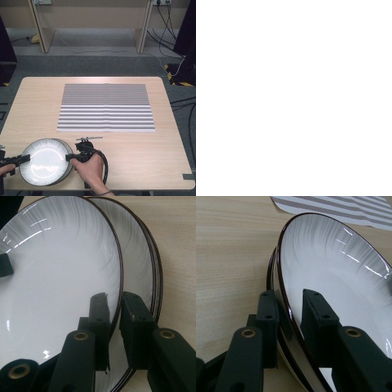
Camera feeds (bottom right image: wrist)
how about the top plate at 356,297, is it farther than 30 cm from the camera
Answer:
no
